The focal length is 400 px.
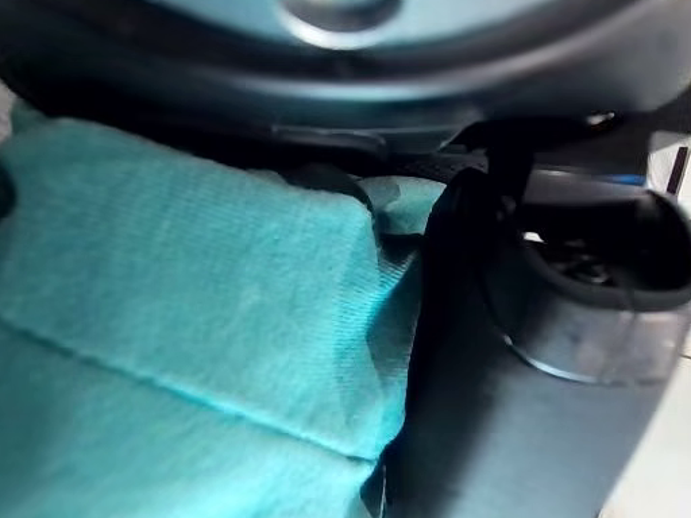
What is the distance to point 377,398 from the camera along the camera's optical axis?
0.062 m

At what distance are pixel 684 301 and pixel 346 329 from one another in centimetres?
4.2

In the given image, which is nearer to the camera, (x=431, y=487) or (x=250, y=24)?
(x=250, y=24)

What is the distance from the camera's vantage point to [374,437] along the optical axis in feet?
0.201

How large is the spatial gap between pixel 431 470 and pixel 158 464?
4.1 centimetres

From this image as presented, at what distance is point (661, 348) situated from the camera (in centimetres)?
4.8

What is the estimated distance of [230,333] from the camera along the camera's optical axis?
55 millimetres

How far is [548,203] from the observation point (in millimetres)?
53

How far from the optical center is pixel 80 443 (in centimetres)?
4.8

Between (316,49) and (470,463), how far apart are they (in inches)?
2.37

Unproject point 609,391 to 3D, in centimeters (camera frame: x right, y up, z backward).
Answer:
(3.4, -1.7, -5.1)

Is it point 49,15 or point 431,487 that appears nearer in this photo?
point 49,15

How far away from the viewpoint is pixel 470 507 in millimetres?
63

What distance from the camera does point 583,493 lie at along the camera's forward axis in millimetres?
60

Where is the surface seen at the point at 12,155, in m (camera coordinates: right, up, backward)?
(-0.043, 0.013, -0.052)

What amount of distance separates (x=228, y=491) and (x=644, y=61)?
71 millimetres

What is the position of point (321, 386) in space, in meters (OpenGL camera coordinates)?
(-0.003, -0.019, -0.058)

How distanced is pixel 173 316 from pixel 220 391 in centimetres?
1.2

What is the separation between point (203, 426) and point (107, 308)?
0.019 metres

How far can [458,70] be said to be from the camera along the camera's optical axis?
0.045m
